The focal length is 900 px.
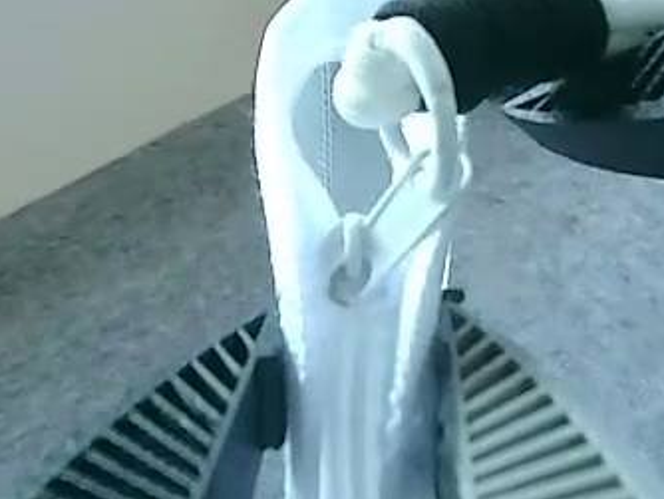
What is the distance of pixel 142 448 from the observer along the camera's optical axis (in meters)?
0.110

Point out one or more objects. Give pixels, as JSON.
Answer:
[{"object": "small white ring", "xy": [376, 251]}]

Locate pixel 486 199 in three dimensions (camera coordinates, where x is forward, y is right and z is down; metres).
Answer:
(0.549, 0.094, -0.030)

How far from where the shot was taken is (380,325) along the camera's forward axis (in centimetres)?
13.0

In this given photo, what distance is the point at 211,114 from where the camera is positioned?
0.656m

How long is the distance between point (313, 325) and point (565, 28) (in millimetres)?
58

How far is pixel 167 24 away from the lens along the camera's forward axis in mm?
649

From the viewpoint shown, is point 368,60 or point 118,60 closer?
point 368,60

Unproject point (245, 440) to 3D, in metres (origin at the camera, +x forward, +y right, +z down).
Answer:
(0.124, -0.012, 0.026)

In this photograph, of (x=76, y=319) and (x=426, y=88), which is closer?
(x=426, y=88)

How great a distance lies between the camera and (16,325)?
1.546 ft

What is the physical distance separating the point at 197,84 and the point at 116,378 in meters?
0.305

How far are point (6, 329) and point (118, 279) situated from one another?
2.45 inches

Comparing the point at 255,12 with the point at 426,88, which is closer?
the point at 426,88

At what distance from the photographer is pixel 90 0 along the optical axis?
0.602m

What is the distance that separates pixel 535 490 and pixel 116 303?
40.0 cm

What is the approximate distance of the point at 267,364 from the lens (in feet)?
0.431

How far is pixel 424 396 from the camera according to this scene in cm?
12.8
